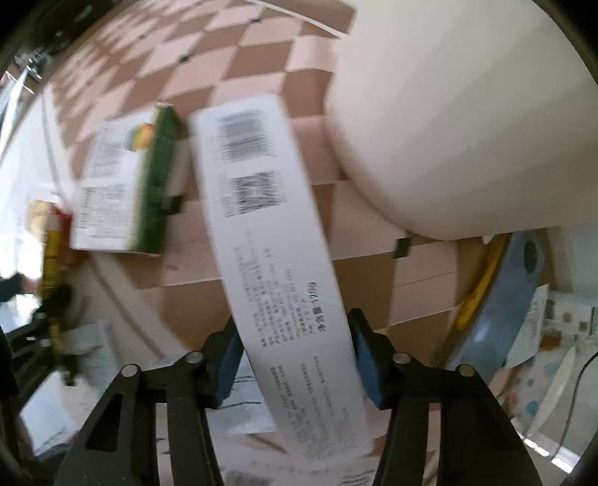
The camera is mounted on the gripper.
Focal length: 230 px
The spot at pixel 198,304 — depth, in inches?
approximately 5.4 inches

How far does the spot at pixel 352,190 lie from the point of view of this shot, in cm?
approximately 14.6 centimetres

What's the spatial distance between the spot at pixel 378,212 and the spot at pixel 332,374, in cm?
approximately 10.4 centimetres

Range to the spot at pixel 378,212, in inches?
approximately 5.8 inches

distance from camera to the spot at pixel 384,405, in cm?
approximately 6.4 centimetres

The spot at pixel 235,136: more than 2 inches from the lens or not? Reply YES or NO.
YES

